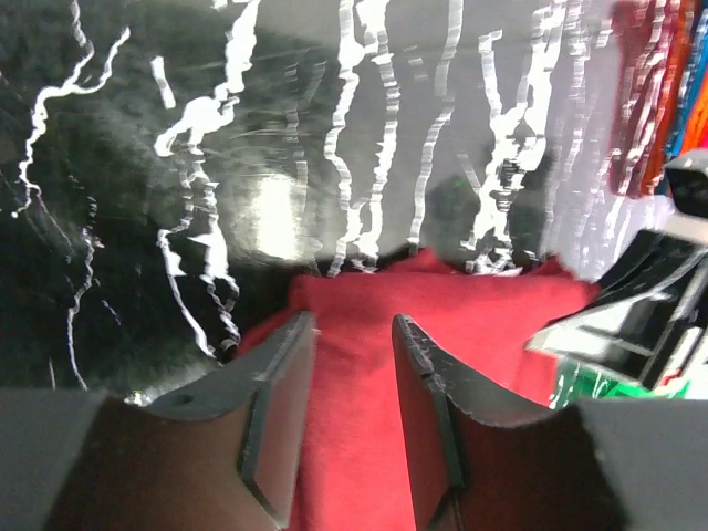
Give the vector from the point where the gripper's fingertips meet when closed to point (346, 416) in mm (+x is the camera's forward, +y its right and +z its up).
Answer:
(15, -1, -37)

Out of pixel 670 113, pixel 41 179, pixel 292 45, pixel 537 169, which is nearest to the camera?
pixel 41 179

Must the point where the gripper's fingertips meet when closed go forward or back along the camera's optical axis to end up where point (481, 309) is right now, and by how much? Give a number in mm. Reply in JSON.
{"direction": "forward", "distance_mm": 59}

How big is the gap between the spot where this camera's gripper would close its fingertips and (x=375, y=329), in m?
0.020

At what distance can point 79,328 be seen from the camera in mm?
108

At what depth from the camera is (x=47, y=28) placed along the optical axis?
8.8 centimetres

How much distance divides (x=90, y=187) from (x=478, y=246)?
184mm

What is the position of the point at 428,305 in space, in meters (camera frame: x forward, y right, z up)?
(0.186, 0.031, -0.016)

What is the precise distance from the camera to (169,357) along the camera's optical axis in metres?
0.127

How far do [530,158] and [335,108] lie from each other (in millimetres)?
148

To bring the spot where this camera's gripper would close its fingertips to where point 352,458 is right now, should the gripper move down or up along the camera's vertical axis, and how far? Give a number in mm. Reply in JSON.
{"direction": "down", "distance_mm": 56}

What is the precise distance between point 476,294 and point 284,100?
13.0 centimetres

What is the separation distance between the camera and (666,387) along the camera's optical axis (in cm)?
27.4

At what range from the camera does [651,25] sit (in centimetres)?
31.5

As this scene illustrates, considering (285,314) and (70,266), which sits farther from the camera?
(285,314)

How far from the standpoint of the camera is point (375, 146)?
16.0 centimetres

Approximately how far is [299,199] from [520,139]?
147mm

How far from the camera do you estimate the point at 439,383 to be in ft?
0.286

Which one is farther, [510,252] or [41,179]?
[510,252]

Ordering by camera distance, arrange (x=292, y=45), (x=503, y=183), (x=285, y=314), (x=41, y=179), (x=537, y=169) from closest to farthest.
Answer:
(x=41, y=179) < (x=292, y=45) < (x=285, y=314) < (x=503, y=183) < (x=537, y=169)

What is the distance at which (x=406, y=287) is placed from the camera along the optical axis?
177 millimetres

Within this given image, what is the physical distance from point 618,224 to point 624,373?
0.176 metres

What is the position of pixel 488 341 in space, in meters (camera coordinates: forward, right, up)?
(0.219, 0.068, -0.036)

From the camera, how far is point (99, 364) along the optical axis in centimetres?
11.3

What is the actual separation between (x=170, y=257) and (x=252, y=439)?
0.064m

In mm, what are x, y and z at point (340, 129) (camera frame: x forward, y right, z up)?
(146, -5, 47)
